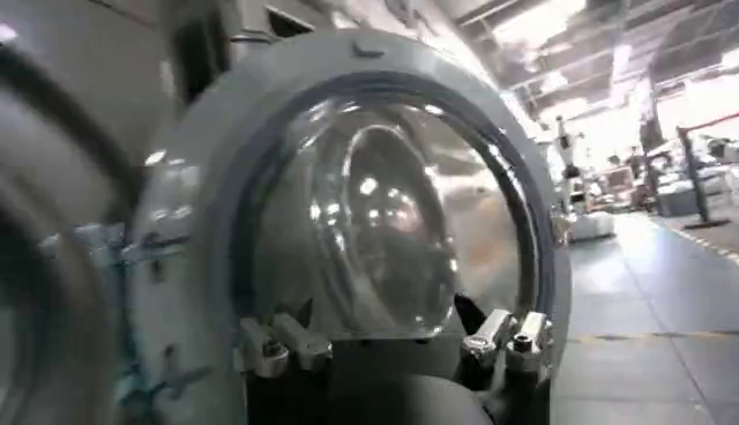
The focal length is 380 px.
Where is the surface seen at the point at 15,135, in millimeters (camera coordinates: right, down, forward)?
(-264, -61, 282)

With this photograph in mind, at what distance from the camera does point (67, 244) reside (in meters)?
0.280

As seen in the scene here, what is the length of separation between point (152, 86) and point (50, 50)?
94mm

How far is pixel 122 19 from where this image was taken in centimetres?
40.7

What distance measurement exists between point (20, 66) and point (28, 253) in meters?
0.148

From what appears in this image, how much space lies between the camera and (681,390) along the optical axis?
881mm

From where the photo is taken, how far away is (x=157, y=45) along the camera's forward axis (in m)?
0.441

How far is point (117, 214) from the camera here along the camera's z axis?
0.336 m

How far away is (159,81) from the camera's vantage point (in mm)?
432

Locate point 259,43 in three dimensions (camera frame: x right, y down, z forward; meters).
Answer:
(-0.163, -0.254, 0.555)

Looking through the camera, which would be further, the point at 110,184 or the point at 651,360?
the point at 651,360

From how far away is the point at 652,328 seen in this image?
50.45 inches

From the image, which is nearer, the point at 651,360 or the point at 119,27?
the point at 119,27

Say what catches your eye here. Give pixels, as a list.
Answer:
- door (381,221)

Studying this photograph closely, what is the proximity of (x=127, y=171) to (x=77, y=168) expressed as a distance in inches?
1.72

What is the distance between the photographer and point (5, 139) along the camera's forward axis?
0.276m

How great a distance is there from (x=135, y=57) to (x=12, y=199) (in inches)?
8.31

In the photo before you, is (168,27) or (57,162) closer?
(57,162)
